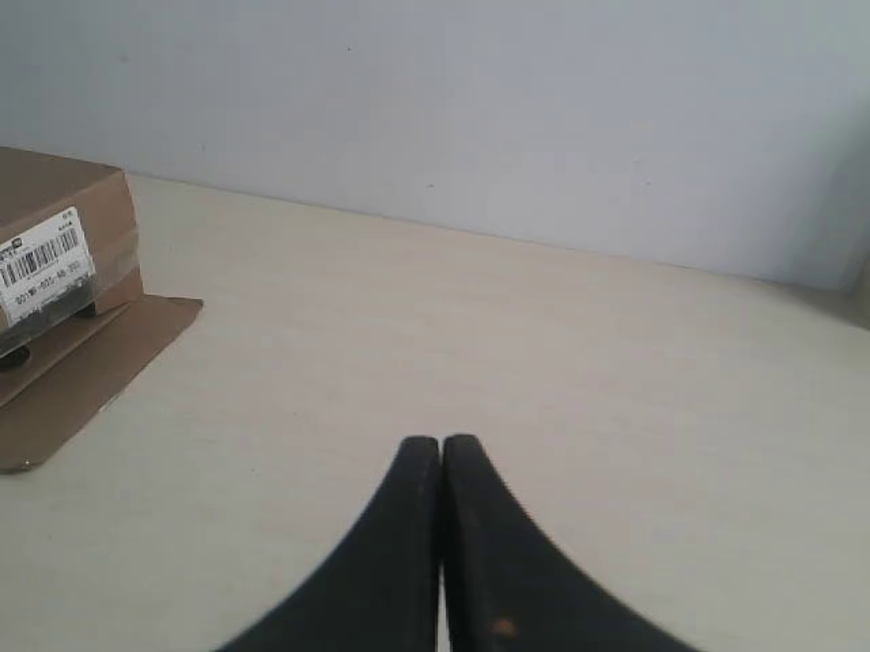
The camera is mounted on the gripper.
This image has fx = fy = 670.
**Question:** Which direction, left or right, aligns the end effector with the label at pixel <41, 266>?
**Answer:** Left

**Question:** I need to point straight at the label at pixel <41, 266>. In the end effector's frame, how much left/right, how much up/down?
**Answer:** Left by 22.1 cm / down by 4.3 cm

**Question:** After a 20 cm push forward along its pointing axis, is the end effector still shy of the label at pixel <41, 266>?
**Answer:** Yep

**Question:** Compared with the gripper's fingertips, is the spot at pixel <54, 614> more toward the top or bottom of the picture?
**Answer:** Bottom

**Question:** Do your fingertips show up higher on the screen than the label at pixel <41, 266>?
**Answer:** Nope

